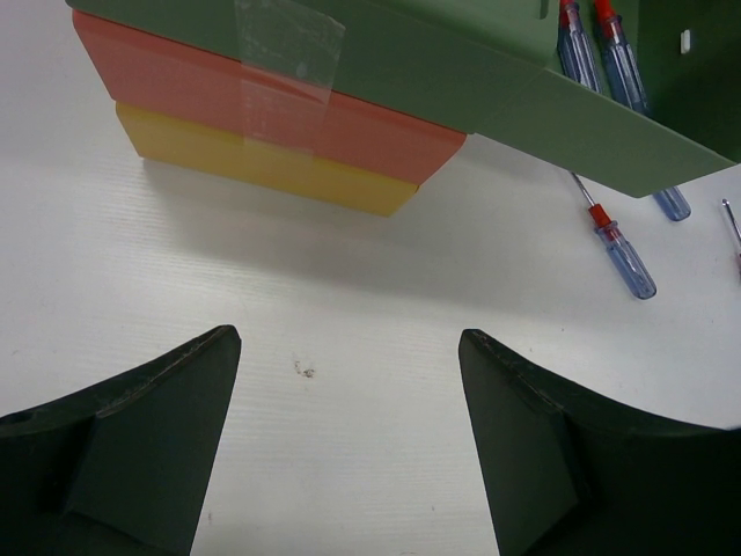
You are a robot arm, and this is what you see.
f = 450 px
In gripper-forward terms, how far away is the yellow bottom drawer at column 256, row 162 from the tips?
A) 9 cm
B) 35 cm
C) 18 cm
Answer: C) 18 cm
Is the yellow bottom drawer at column 256, row 162 to your left, gripper-wise?
A) Yes
B) No
Answer: A) Yes
